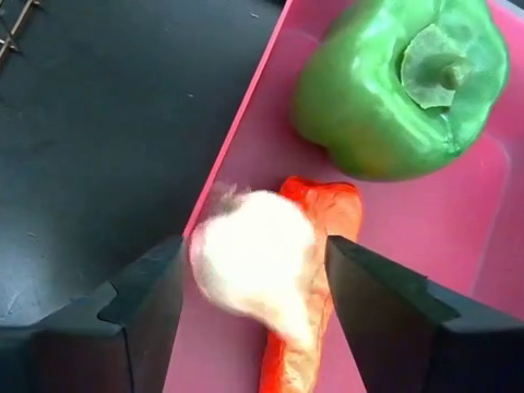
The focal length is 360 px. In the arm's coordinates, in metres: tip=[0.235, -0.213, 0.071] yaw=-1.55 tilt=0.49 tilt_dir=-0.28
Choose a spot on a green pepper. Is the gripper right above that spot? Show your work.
Green pepper: at (405, 72)
Where the gripper would land: (249, 251)
Offset right in the image ≈ 0.053 m
Offset up in the image ≈ 0.064 m
Image right, in the arm's axes = (cos(yaw), sin(yaw)) = (cos(-1.55), sin(-1.55)) = (0.021, -1.000)
Image up, in the arm's axes = (-sin(yaw), cos(yaw)) = (1.000, 0.021)
Move = offset right * image right + offset up * image up = 0.053 * (0.021, -1.000) + 0.064 * (1.000, 0.021) = (0.065, -0.052) m
Goal = tip + move = (0.235, -0.213) + (0.065, -0.052) = (0.300, -0.265) m
Distance to move = sqrt(0.065^2 + (-0.052)^2) = 0.083 m
Lined up (within 0.02 m)? 0.083 >= 0.02, so no
